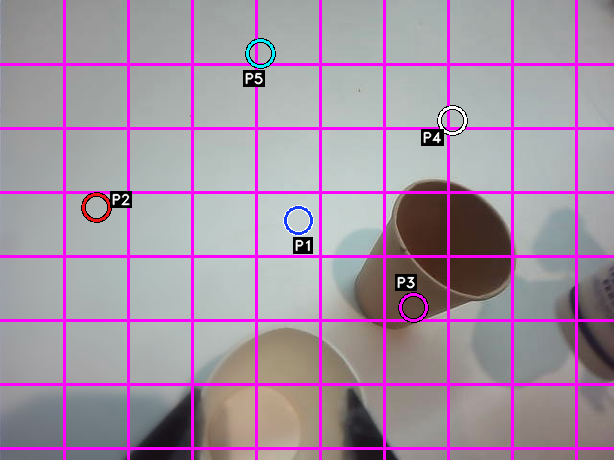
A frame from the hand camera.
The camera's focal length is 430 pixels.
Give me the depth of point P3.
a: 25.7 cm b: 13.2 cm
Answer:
a
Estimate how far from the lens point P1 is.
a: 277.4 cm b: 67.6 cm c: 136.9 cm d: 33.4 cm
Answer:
d
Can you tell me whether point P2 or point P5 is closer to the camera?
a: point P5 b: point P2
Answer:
b
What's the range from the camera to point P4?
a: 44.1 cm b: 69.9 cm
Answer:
a
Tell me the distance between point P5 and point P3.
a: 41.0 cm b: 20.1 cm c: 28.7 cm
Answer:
c
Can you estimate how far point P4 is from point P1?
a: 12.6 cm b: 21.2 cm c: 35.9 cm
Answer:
b
